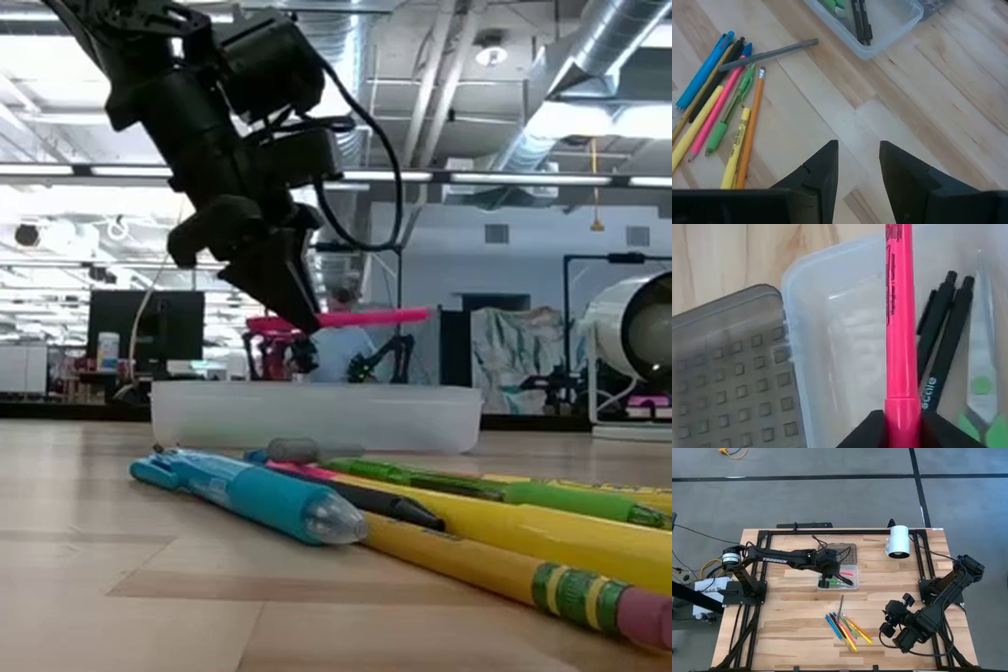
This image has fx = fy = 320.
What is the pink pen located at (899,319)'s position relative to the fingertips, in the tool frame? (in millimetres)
left 3 / up 37 / forward 2

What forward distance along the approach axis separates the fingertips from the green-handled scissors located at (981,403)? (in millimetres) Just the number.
60

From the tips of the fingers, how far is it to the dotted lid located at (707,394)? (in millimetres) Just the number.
180

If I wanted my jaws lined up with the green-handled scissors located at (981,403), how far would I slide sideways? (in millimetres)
right 47

